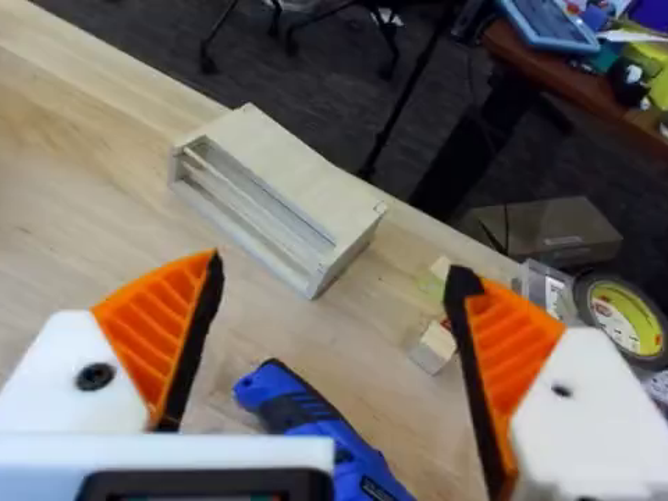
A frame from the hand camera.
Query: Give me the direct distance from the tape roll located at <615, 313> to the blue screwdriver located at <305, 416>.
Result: The distance is about 36.6 centimetres.
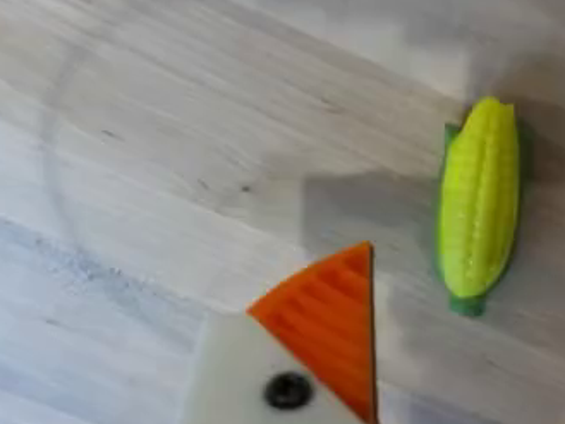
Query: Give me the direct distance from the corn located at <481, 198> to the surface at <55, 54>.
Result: The distance is about 20.0 centimetres.
